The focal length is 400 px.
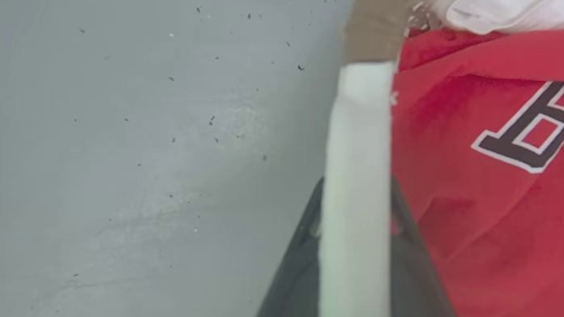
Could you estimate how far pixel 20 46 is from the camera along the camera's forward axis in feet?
0.802

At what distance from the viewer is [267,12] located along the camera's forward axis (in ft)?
0.765

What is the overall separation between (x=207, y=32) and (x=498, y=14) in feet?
0.515

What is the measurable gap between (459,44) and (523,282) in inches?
4.35

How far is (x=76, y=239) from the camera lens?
0.822ft

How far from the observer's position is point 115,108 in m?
0.246

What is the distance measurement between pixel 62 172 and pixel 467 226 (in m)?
0.220

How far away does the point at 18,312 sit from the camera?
25.6 cm

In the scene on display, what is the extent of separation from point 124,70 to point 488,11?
0.643 feet

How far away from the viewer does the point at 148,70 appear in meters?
0.242

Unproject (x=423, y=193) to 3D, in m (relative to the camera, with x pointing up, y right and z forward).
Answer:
(-0.014, 0.057, 0.154)

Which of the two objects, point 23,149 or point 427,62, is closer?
point 427,62

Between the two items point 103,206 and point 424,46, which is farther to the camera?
point 103,206

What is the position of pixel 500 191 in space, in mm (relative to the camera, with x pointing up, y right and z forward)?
(-14, 90, 151)

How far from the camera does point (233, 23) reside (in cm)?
23.6

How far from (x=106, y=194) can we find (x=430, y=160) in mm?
185

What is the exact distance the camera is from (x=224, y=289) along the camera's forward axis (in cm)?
24.9

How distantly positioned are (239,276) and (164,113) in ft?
0.346

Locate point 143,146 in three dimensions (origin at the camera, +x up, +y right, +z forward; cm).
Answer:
(0.7, -7.8, 24.7)

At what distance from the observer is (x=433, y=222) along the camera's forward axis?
15.4cm
